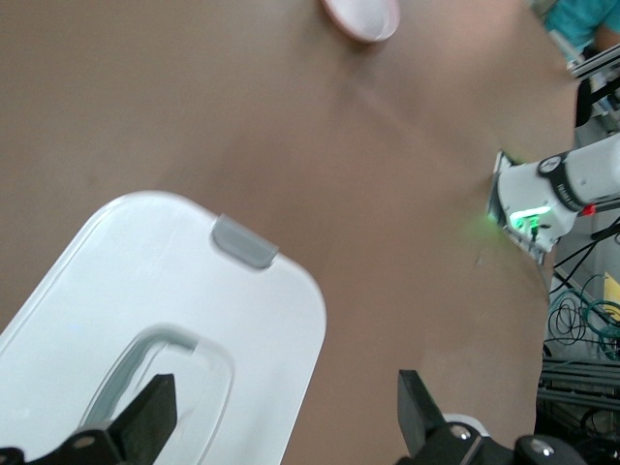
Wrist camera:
**Is it pixel (x=479, y=259) or pixel (x=363, y=419) that's farther from the camera?**
pixel (x=479, y=259)

**which one is more distant pixel (x=326, y=275) or pixel (x=467, y=380)**
pixel (x=467, y=380)

**dist pixel (x=275, y=180) to pixel (x=363, y=419)? No need to be exact.**
approx. 38 cm

**As seen in the photo, which lies farther from the camera: pixel (x=275, y=180) or pixel (x=113, y=204)?**
pixel (x=275, y=180)

**Let me know the depth of pixel (x=416, y=367). No need to be exact.**
approx. 63 cm

